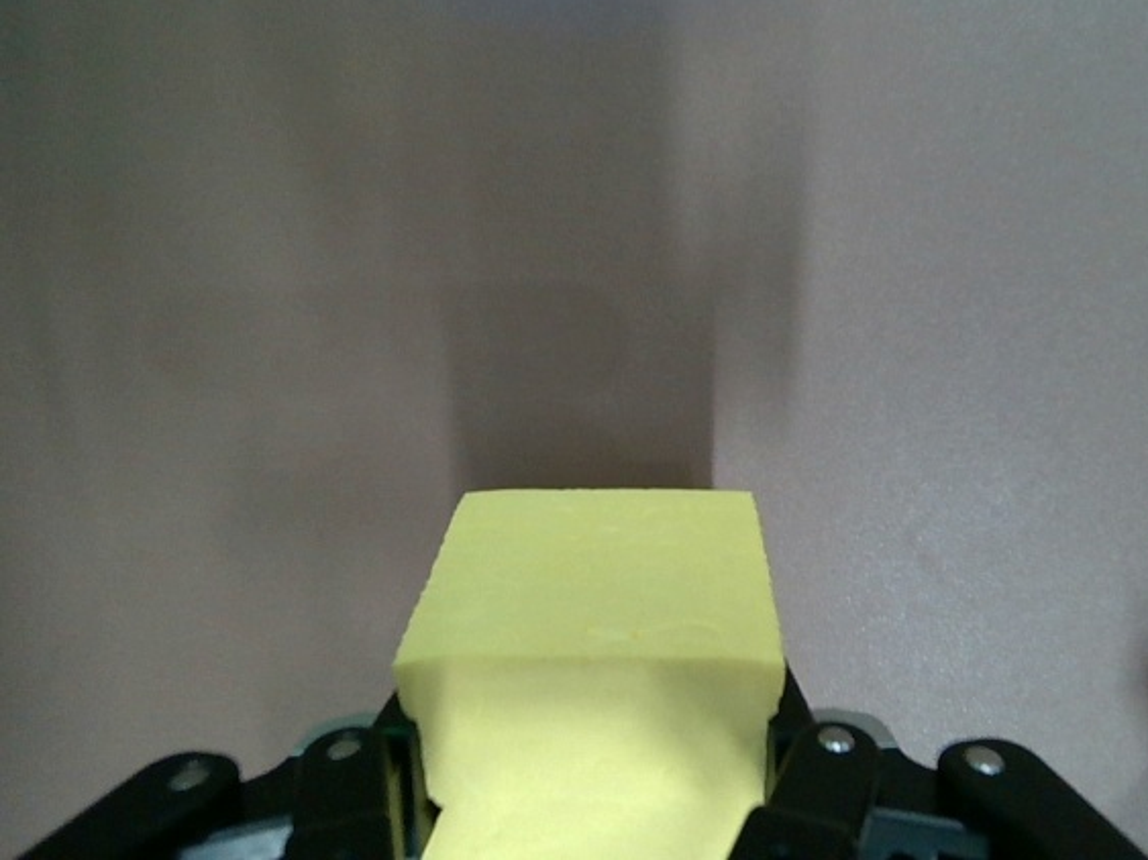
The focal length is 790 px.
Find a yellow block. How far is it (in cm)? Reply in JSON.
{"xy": [592, 657], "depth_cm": 11.5}
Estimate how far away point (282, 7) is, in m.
0.209
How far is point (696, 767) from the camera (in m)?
0.118
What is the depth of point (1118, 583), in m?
0.208
